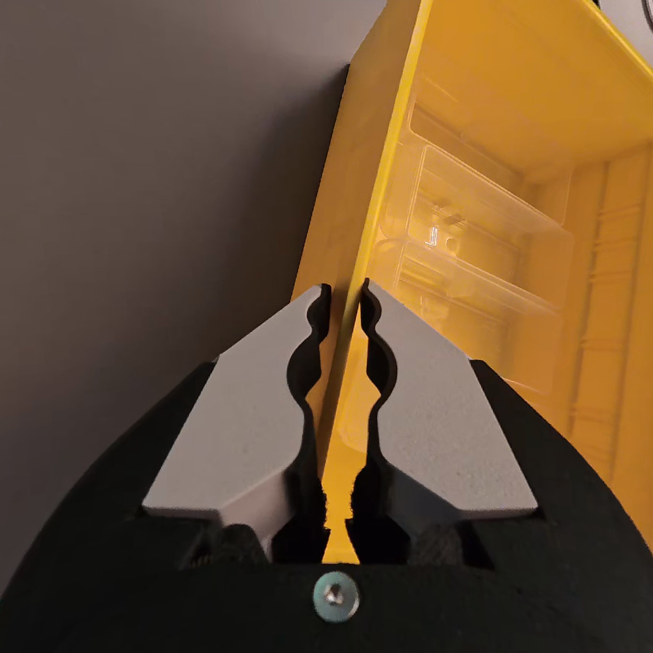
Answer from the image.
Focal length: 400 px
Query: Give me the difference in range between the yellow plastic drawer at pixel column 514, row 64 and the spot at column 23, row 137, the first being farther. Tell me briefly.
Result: Something like 4.0 centimetres.
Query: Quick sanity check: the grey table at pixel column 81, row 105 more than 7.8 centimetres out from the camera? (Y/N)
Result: Y
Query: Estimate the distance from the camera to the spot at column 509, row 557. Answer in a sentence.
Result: I'd estimate 5.7 centimetres.
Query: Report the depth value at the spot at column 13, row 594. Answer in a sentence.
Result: The camera is 5.7 centimetres from the spot at column 13, row 594.
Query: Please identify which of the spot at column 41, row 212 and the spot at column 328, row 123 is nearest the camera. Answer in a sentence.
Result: The spot at column 41, row 212 is the nearer one.
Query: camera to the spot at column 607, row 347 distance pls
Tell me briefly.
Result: Roughly 23.5 centimetres.
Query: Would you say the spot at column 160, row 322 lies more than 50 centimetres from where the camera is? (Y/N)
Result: N
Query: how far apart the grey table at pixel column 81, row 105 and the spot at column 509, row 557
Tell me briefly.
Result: About 23.0 centimetres, straight-line.
